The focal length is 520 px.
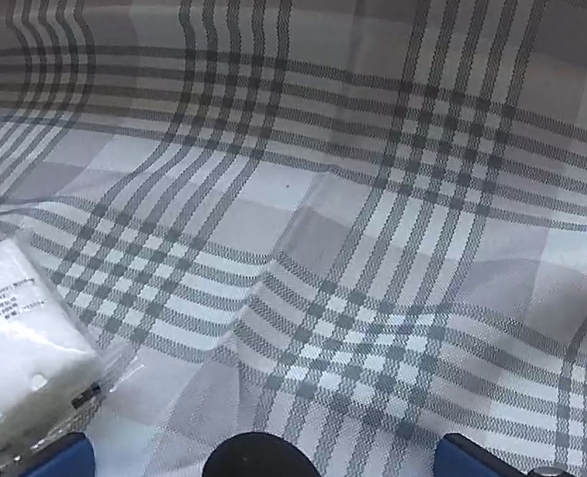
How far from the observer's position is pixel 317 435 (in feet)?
0.470

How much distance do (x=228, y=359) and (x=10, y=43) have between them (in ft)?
0.692

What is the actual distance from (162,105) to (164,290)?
0.104 meters

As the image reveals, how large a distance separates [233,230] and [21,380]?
9.8 cm

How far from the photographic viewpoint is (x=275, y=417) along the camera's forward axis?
0.146 m

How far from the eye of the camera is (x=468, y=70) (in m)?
0.196

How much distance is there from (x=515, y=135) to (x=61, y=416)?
19.6 centimetres

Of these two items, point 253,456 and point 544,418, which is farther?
point 544,418

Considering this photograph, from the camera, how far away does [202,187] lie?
21.4cm

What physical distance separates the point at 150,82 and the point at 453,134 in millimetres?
140

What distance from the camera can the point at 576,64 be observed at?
180 mm

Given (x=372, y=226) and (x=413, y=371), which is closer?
(x=413, y=371)

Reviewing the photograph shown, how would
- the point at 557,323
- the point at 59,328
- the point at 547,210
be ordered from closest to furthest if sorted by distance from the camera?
the point at 59,328 < the point at 557,323 < the point at 547,210

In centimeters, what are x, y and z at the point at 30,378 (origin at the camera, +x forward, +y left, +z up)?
(12.7, 7.2, -3.7)

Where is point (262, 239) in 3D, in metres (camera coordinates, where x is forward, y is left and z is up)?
(0.196, 0.011, 0.000)

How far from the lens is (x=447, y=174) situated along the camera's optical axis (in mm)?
209

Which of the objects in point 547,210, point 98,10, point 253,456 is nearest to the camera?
point 253,456

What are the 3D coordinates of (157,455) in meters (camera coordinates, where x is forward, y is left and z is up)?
(0.136, 0.039, -0.061)

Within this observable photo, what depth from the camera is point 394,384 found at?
6.04 inches

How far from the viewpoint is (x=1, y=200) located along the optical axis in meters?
0.210

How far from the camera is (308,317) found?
0.566ft

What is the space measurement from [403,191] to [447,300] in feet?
0.191

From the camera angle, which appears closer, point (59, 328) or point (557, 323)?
point (59, 328)
